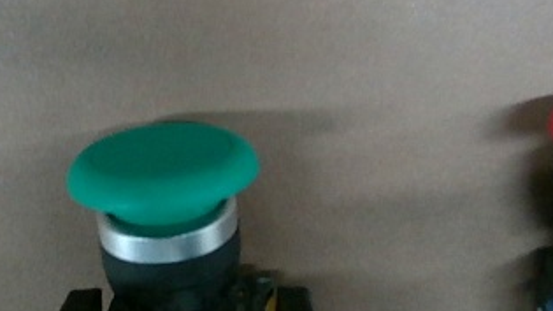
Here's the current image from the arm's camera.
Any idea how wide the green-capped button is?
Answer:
0.038 m.
